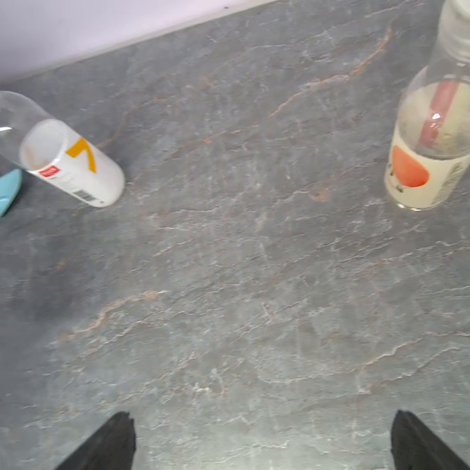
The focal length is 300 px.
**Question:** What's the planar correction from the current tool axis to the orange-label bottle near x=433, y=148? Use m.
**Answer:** right by 0.120, up by 0.059

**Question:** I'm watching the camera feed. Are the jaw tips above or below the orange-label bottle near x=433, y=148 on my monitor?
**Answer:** below

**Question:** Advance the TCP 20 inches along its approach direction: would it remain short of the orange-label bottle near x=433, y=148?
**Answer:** no

